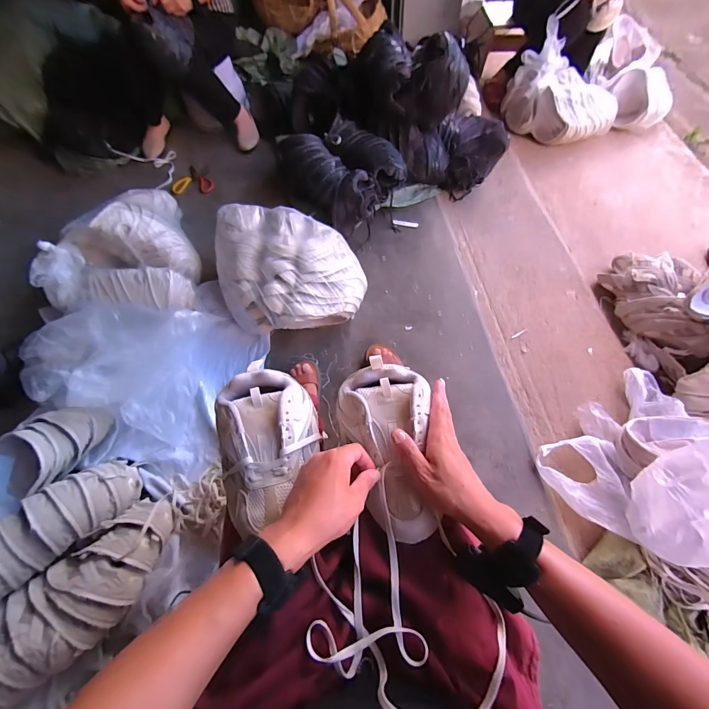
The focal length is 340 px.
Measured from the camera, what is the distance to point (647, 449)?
75.2 centimetres

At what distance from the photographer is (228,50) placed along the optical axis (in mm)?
1294

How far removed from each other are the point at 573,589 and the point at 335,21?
1.951 m

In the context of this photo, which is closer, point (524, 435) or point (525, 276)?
point (524, 435)

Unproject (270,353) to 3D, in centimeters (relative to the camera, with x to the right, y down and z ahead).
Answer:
(-24.7, -0.3, 101.0)

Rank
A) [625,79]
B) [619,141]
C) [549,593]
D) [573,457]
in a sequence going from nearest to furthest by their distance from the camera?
1. [549,593]
2. [573,457]
3. [625,79]
4. [619,141]

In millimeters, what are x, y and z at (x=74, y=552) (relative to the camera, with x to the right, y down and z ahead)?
(-599, 423, 737)

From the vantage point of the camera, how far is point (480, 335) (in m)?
1.034

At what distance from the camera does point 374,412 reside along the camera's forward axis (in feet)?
1.430

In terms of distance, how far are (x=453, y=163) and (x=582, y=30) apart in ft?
2.339

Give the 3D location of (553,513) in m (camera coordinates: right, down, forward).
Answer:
(0.469, 0.375, 0.813)

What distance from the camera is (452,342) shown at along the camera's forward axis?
3.354 feet

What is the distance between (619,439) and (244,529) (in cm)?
88.9

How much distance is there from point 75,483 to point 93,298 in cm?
49.3

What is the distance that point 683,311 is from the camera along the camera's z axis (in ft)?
3.095

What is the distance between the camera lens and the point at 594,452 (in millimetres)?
826

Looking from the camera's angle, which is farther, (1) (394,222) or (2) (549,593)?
(1) (394,222)

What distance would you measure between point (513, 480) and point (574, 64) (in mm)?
1616

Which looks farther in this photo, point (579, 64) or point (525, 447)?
point (579, 64)

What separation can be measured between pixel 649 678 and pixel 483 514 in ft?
0.509

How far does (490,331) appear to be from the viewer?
1.047 m

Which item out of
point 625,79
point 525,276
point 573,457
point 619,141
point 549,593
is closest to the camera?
point 549,593

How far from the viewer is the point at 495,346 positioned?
1020 millimetres
